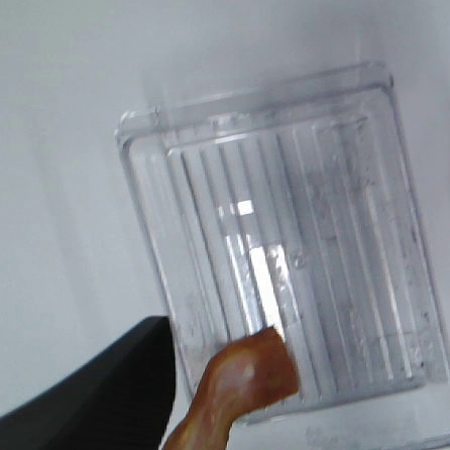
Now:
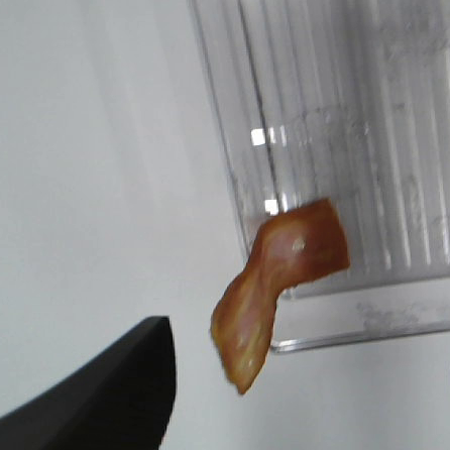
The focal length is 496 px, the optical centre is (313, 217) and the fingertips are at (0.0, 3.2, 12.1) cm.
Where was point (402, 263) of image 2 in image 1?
[347, 384]
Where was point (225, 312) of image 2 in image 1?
out of view
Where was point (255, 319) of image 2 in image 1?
out of view
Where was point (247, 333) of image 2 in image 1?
out of view
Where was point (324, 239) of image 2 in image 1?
[273, 366]
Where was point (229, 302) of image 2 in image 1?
out of view
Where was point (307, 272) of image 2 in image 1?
[258, 399]
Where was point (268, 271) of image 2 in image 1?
[218, 404]
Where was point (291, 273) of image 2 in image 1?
[242, 401]
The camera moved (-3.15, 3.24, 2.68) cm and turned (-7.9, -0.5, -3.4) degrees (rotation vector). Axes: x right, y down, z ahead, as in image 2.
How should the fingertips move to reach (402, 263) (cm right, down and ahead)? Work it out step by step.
Same point in image 1: (347, 384)
Lens distortion: small
Corrected for the turn = (347, 384) rotated by (7.9, 0.5, 3.4) degrees = (342, 313)
Disparity in x = 342 - 402 = -60 px
Pixels from centre = 342 - 313 = 29 px
Depth = (focal length * move right - pixels from centre * move ahead) / disparity = (496 * (-3.15) - 29 * 2.68) / (-60) = (-1562.4 - 77.72) / (-60) = -1640.12 / (-60) = 27.3 cm
Right of the camera = (x - centre x) * depth / focal length = (402 - 313) * 27.3 / 496 = 4.9 cm
Down from the camera = (y - centre y) * depth / focal length = (263 - 217) * 27.3 / 496 = 2.5 cm
Offset = (right, down, depth) - fingertips = (4.9, 2.5, 27.3) - (0.0, 3.2, 12.1) = (4.9, -0.7, 15.2) cm
If I closed now, would that point be between the fingertips? no
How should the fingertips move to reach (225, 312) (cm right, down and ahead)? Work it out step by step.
Same point in image 1: out of view, so can't triangulate
Estimated depth: about 19.7 cm
Right of the camera = (x - centre x) * depth / focal length = (225 - 313) * 19.7 / 496 = -3.5 cm
Down from the camera = (y - centre y) * depth / focal length = (312 - 217) * 19.7 / 496 = 3.8 cm
Offset = (right, down, depth) - fingertips = (-3.5, 3.8, 19.7) - (0.0, 3.2, 12.1) = (-3.5, 0.6, 7.6) cm
If I closed now, would that point be between the fingertips? no
